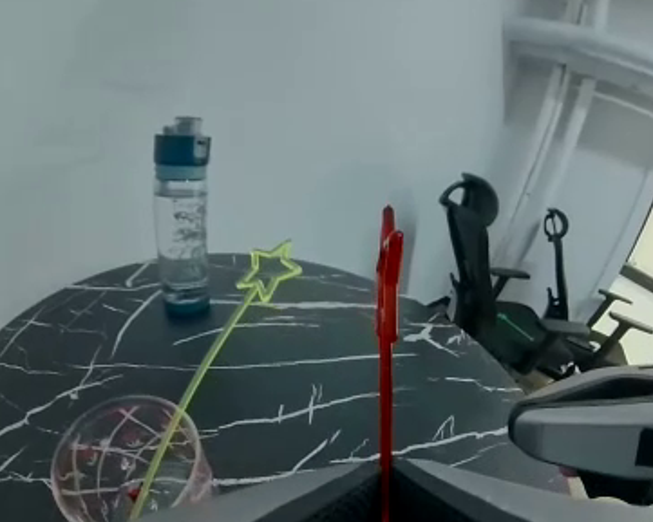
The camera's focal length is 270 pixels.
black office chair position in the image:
487,284
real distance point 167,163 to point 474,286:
100.7 cm
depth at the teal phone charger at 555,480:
not in the image
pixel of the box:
box not visible
